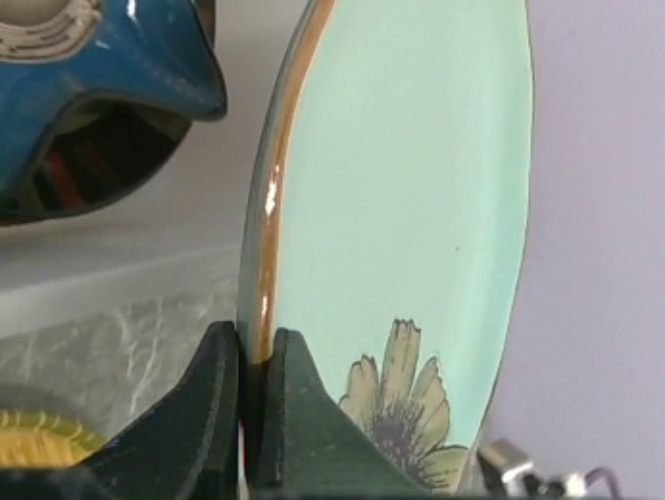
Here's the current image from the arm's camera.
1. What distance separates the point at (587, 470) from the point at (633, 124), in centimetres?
About 39.1 cm apart.
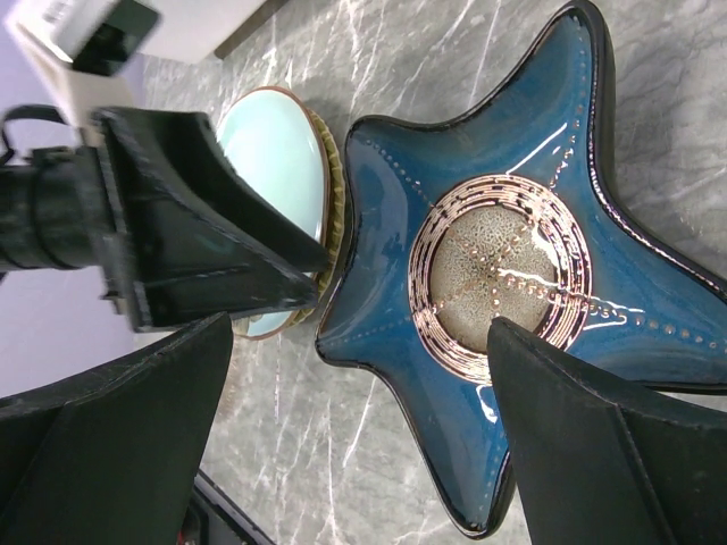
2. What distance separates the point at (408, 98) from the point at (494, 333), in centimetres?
About 19.5 cm apart.
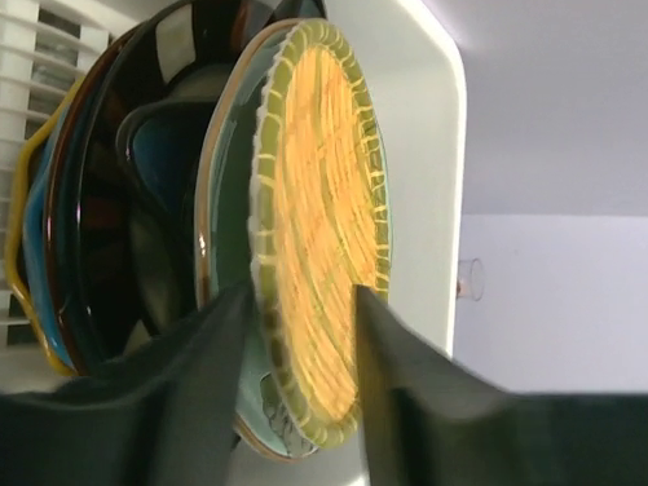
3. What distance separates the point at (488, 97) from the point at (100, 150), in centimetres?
About 35.1 cm apart.
